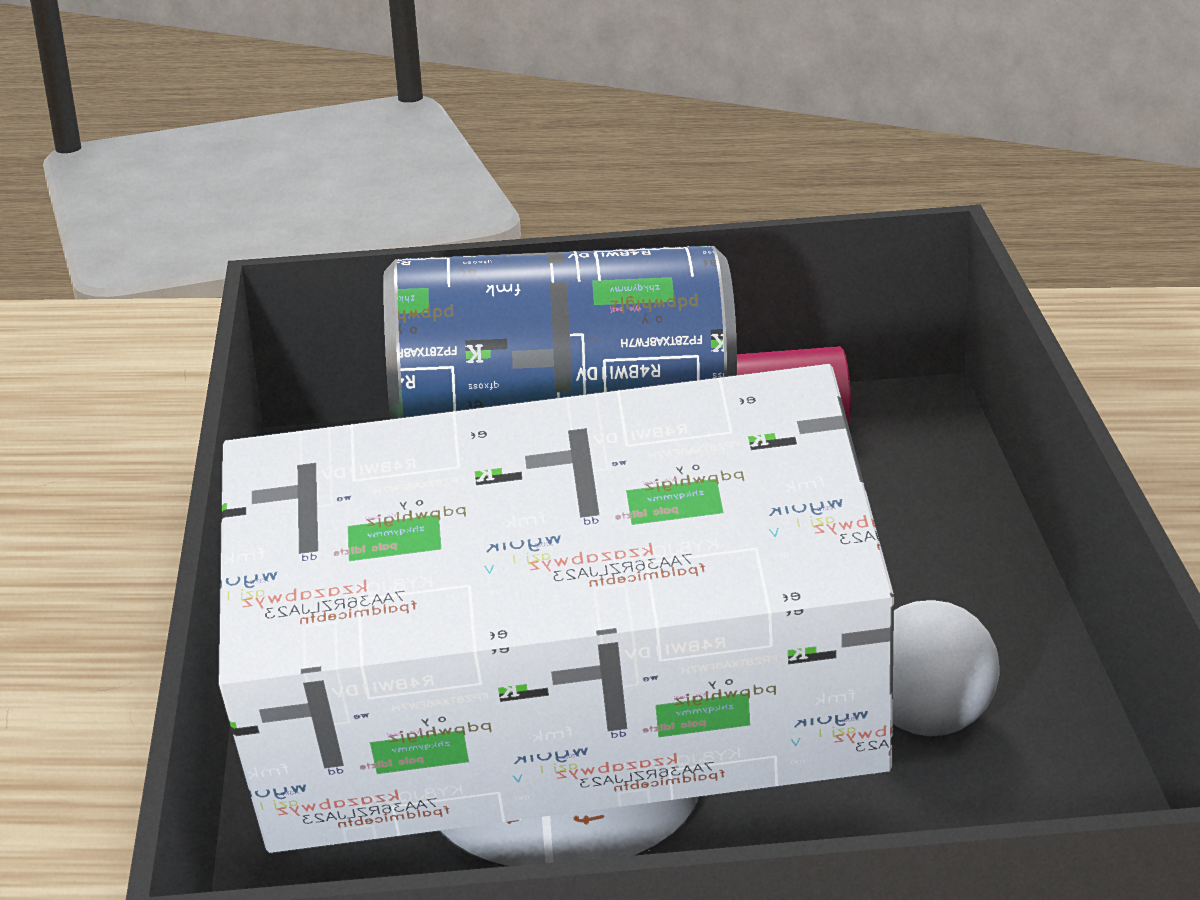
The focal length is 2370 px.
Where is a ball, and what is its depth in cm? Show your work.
Position in the image: (941, 668)
Opposite edges: (944, 734), (946, 602)
Apparent size = √((946 - 944)² + (734 - 602)²) = 132 px
Physical size ≈ 4.1 cm
Distance = focal length · physical size / apparent size = 2370 · 4.1 / 132 = 73.6 cm
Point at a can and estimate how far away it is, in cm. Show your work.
Position in the image: (553, 325)
Opposite edges: (385, 339), (734, 318)
Apparent size = √((734 - 385)² + (339 - 318)²) = 350 px
Physical size ≈ 12.1 cm
Distance = focal length · physical size / apparent size = 2370 · 12.1 / 350 = 81.9 cm
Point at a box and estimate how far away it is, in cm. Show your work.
Position in the image: (552, 608)
Opposite edges: (220, 650), (884, 563)
Apparent size = √((884 - 220)² + (650 - 563)²) = 670 px
Physical size ≈ 17.9 cm
Distance = focal length · physical size / apparent size = 2370 · 17.9 / 670 = 63.3 cm
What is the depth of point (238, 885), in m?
0.705
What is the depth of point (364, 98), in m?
4.011
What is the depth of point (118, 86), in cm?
412.7
